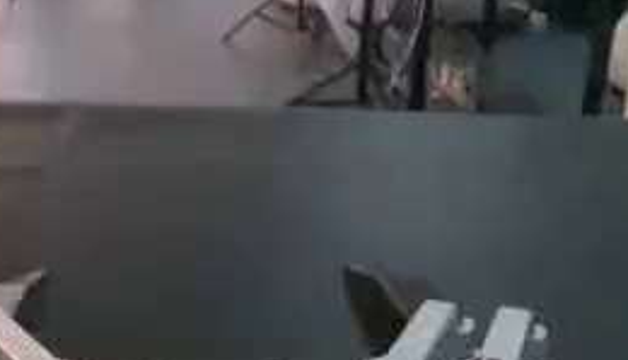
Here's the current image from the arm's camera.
Estimate how far from the lens point (37, 44) is. Give it in centimetres. Digits only. 326.4
Looking at this photo, what's the depth of point (597, 257)? Give it in centimetres. Digits only. 45.2
Report the point-to-point distance between point (426, 151) and point (595, 187). Give it in centimetres. Digits only. 10.4
Which one is deeper in the image, point (30, 51) or point (426, 151)? point (30, 51)
